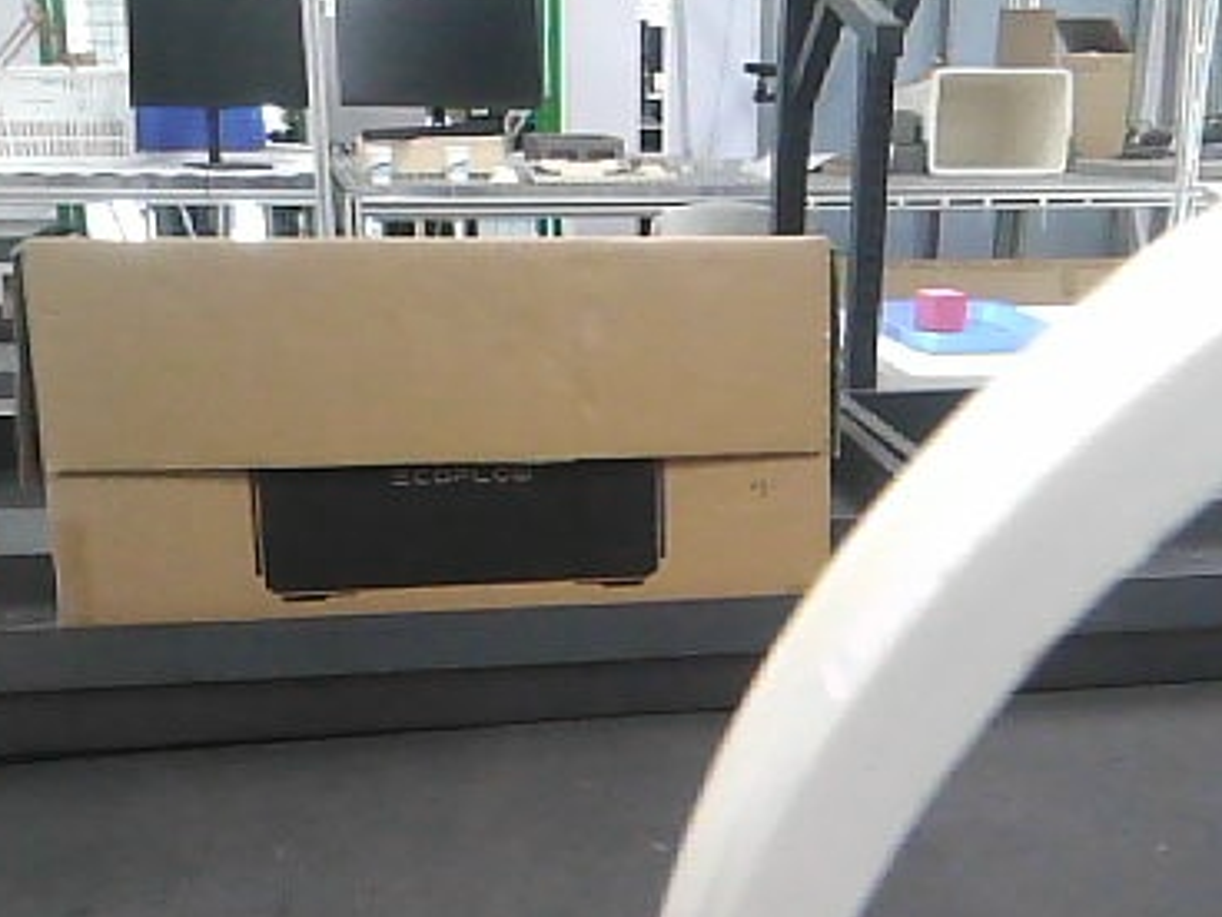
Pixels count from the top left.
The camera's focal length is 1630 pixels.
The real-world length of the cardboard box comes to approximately 0.451 metres.
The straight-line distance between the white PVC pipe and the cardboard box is 0.868 metres.
